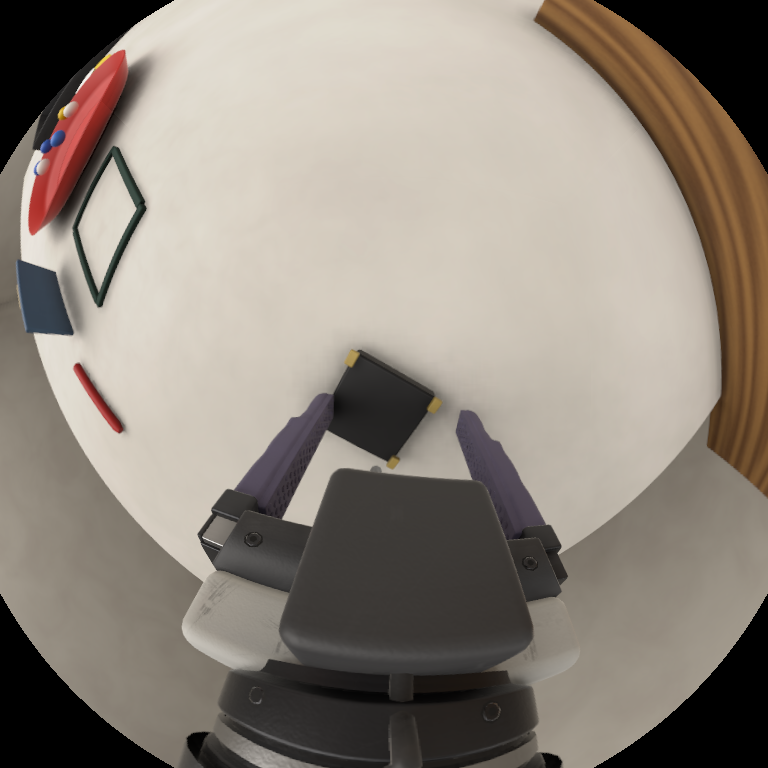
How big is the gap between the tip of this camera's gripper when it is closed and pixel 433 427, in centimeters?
3.8

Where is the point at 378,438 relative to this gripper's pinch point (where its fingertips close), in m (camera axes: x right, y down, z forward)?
(-0.012, 0.018, 0.011)

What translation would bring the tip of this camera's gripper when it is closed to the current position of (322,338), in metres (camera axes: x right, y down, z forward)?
(-0.049, -0.050, 0.005)

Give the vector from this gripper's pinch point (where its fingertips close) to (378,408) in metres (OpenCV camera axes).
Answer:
(-0.011, -0.003, 0.004)

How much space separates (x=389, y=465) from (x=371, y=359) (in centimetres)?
7.6

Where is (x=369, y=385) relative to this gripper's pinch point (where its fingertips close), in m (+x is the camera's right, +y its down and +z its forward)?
(-0.017, -0.018, -0.001)

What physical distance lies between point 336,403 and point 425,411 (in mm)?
59

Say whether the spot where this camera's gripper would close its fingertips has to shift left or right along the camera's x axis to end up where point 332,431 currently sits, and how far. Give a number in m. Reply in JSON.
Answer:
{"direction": "left", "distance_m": 0.044}

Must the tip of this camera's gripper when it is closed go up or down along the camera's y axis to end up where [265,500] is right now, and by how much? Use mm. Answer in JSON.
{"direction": "down", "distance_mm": 19}

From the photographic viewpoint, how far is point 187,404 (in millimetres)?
199

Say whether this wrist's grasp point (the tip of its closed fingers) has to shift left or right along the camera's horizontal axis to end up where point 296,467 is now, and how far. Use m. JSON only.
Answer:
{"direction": "left", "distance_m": 0.044}

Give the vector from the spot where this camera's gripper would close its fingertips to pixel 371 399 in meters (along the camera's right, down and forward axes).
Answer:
(-0.016, -0.009, 0.002)

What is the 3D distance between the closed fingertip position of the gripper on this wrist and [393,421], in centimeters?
0.8

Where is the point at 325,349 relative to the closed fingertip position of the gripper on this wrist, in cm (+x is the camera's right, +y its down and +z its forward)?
(-4.7, -4.3, 0.7)

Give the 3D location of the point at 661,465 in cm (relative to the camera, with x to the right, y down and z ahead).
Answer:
(36.1, 10.6, 19.3)

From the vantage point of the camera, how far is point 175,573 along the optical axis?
44.27 inches

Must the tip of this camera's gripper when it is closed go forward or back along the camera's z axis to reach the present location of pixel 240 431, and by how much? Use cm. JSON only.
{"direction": "forward", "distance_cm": 3.5}

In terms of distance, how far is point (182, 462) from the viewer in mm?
225

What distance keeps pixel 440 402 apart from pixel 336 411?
68 millimetres

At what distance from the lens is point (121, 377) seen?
197mm
